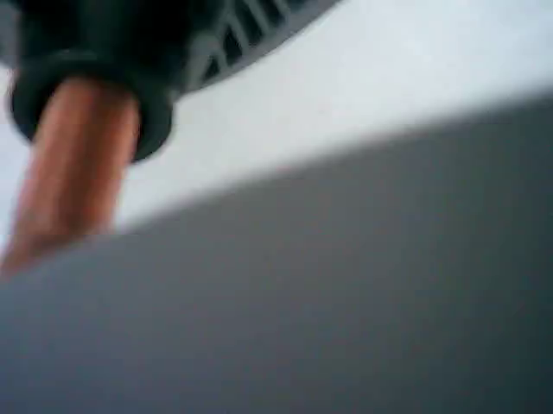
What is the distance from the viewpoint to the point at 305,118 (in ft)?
1.064

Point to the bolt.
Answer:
[73, 165]

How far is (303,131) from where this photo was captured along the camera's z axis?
319 millimetres

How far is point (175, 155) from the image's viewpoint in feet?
1.039

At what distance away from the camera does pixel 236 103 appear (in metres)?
0.346
